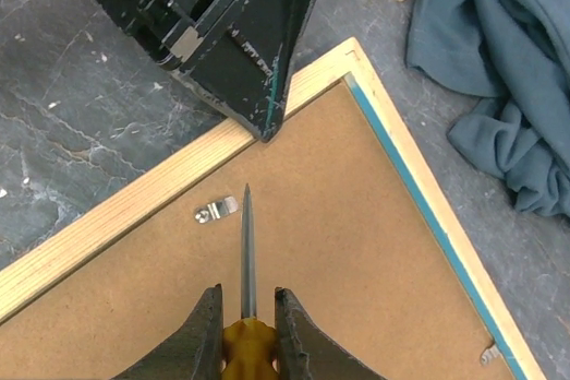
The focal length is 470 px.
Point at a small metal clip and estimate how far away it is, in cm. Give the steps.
Pixel: (216, 211)
Endpoints: (195, 217), (237, 203)
Size in the image = sqrt((237 - 195)^2 + (217 - 203)^2) = 44 px
Physical size ≈ 2.1 cm
Depth = focal length * physical size / size in the image = 470 * 2.1 / 44 = 22.4 cm
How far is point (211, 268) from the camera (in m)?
0.22
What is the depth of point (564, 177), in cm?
30.3
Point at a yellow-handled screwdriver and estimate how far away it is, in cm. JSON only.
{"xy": [246, 376], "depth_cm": 10.9}
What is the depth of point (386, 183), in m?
0.27
